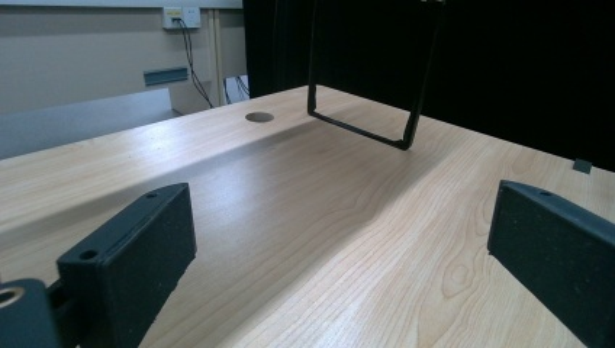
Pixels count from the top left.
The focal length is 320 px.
**Question:** In this image, which is closer: point (x=357, y=129) or point (x=250, y=186)? Reply in plain English.
**Answer:** Point (x=250, y=186).

**Question:** Distance of point (x=480, y=196) from the lens? [cm] Reply in plain English.
**Answer:** Close to 39.2 cm.

**Question:** quick q: point (x=34, y=139) under 69 cm from the cam?
**Answer:** No

**Question:** Find the distance between point (x=77, y=279) and the camera. [cm] Reply in plain English.
**Answer:** 5.6 cm from the camera.

**Question:** need distance point (x=514, y=179) to point (x=403, y=258)
[cm] Reply in plain English.
**Answer:** It comes to 25.2 cm.

**Question:** Depth comparison between point (x=403, y=258) and point (x=514, y=179): which is farther? Reply in plain English.
**Answer:** My answer is point (x=514, y=179).

**Question:** Measure point (x=77, y=279) to point (x=34, y=139), straight line. [cm] Reply in plain English.
**Answer:** approx 221.6 cm

